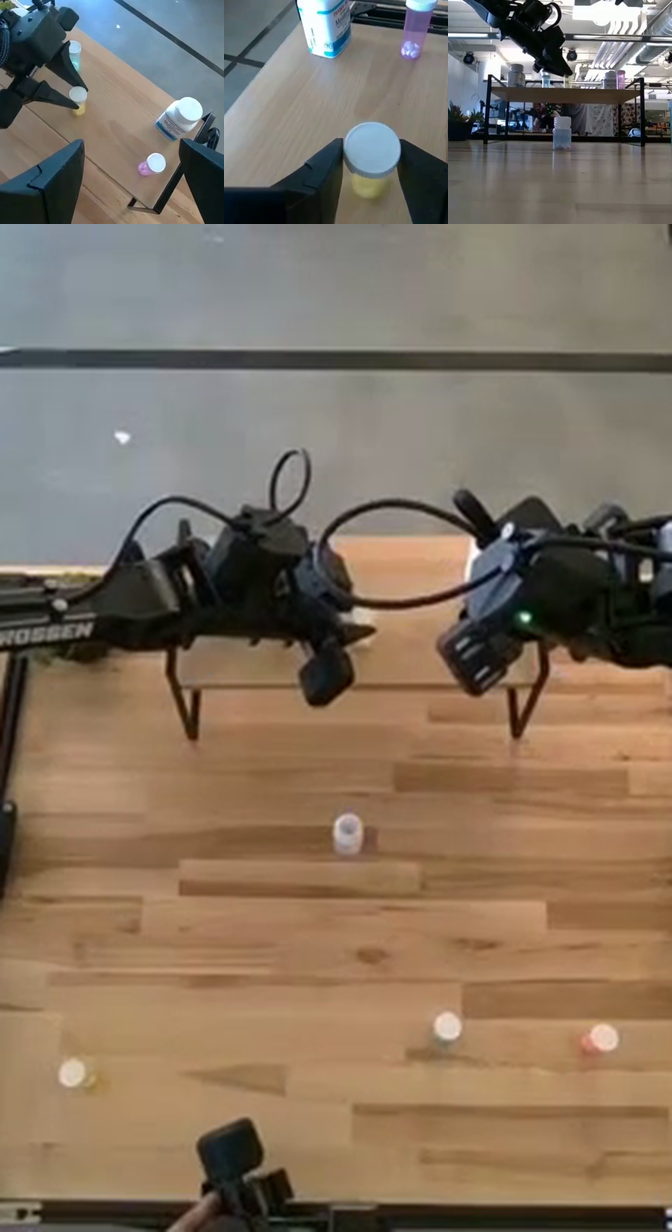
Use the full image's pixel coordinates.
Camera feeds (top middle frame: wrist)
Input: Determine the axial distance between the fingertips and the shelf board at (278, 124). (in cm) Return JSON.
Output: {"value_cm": 6.6}
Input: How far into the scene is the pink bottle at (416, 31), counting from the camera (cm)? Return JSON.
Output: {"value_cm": 19.9}
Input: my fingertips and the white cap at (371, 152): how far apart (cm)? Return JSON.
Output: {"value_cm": 1.8}
